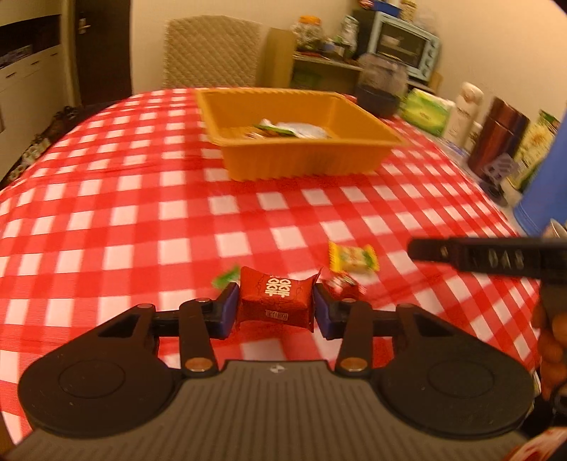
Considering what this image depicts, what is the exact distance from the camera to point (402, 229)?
0.294 m

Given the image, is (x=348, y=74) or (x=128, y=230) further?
(x=348, y=74)

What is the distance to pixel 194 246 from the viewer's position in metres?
0.235

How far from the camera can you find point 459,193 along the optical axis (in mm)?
393

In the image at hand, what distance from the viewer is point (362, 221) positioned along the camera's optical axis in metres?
0.294

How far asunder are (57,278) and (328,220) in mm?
287

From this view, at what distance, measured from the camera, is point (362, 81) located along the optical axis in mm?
581

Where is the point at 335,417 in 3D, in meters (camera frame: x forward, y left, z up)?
(0.042, -0.012, -0.039)

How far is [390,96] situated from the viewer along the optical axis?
55.9 centimetres

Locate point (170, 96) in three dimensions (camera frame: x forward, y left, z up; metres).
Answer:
(0.526, 0.246, 0.294)

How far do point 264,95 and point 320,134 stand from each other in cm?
12.8

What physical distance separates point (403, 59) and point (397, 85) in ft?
2.892

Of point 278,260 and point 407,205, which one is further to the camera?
point 407,205

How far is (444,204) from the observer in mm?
355

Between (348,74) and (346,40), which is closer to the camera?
(346,40)

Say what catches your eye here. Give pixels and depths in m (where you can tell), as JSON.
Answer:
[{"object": "white bottle", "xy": [464, 114], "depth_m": 0.484}, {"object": "quilted chair", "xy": [211, 51], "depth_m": 0.974}, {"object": "yellow-green snack packet", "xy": [353, 258], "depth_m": 0.237}, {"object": "orange tray", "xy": [301, 156], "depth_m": 0.301}, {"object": "brown canister", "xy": [496, 138]}, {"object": "green candy", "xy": [224, 277]}]

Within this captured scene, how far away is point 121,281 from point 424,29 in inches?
67.21

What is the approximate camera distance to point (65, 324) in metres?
0.152
